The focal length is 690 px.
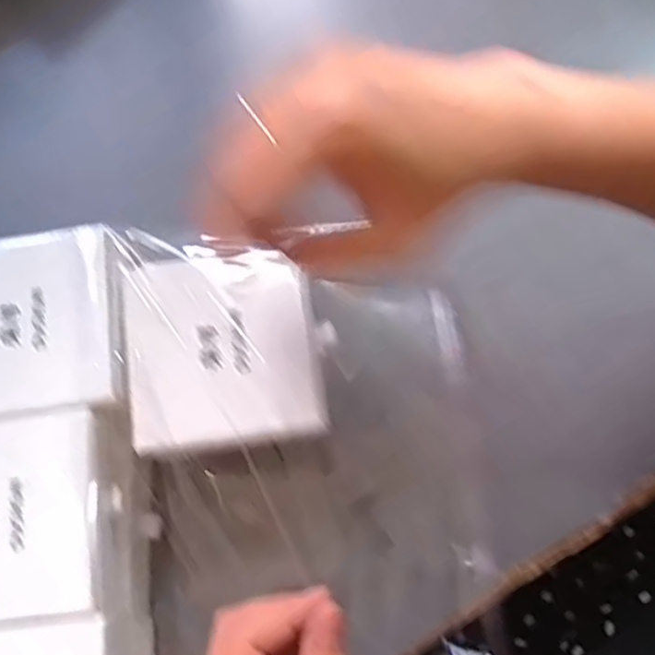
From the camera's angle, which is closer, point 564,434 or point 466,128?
point 466,128

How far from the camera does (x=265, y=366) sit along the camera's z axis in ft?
1.085

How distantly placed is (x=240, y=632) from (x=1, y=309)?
0.637ft

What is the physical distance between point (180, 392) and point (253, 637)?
11.5 centimetres

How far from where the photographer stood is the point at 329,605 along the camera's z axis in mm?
295

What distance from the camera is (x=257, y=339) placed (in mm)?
335

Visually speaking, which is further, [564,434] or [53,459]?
[564,434]

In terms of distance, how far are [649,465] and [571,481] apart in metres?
0.046

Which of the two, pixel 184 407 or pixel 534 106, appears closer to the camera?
pixel 534 106

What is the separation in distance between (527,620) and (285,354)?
279mm

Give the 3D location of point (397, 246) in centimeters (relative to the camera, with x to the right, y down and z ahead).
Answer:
(2.6, -3.0, 26.0)

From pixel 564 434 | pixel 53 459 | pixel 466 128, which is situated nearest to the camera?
pixel 466 128

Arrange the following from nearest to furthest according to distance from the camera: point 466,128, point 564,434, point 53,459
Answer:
point 466,128 → point 53,459 → point 564,434

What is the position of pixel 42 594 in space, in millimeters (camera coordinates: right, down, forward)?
(-126, 119, 308)

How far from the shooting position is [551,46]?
528 millimetres

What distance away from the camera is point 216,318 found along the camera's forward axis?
0.338 m

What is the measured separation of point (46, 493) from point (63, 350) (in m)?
0.068

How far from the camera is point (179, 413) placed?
328mm

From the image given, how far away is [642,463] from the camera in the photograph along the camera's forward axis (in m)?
0.385

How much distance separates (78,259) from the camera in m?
0.350

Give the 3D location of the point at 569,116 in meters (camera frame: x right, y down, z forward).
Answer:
(0.089, -0.078, 0.256)

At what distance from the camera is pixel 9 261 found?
1.151ft

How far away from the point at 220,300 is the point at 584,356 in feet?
0.707
